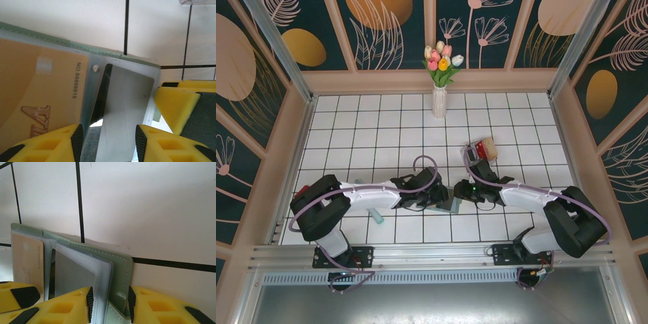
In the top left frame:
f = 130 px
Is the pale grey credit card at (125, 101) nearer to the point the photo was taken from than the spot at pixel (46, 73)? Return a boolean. false
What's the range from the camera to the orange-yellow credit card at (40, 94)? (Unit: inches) It's roughly 3.2in from the lens.
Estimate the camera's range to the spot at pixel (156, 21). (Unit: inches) It's 5.4in away.
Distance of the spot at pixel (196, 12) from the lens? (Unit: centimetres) Estimated at 17.1cm.
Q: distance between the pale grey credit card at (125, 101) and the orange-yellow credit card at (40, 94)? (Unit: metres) Somewhere around 0.069m.
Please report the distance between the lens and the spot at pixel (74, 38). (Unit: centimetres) It's 9.8cm away.
